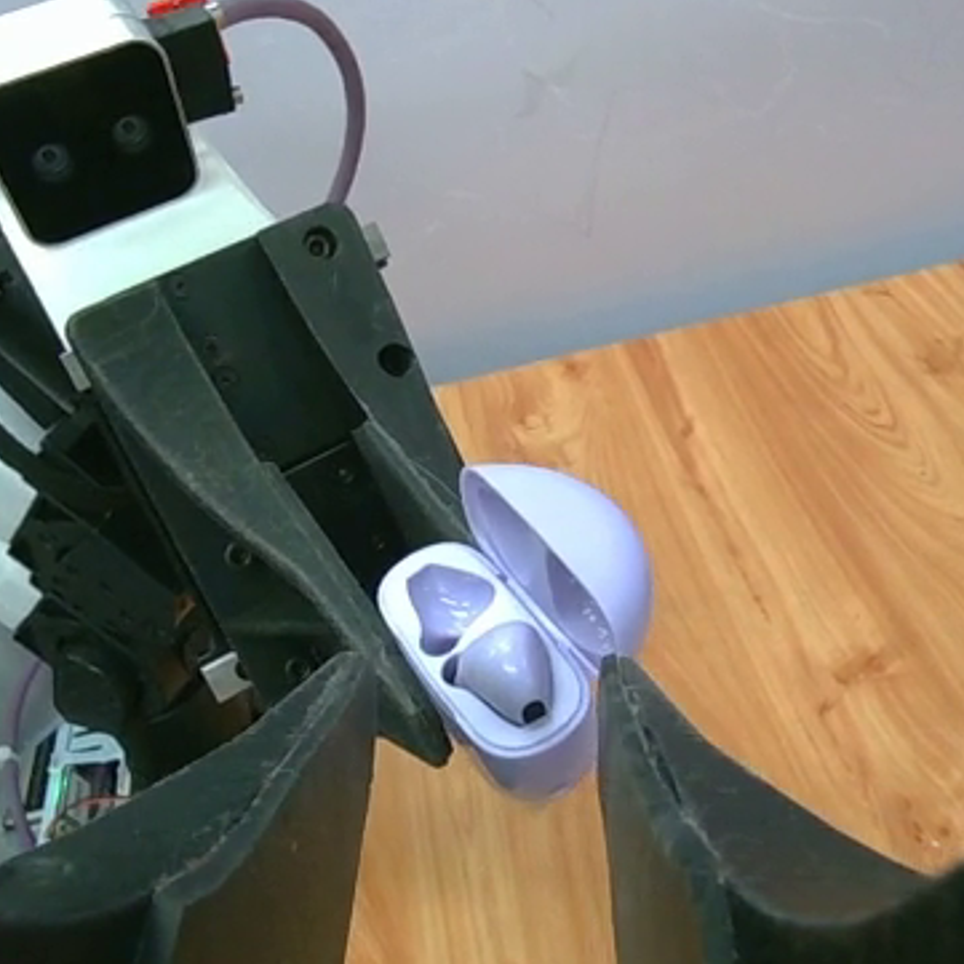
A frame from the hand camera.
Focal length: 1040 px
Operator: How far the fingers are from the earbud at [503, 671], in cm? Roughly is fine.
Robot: 1
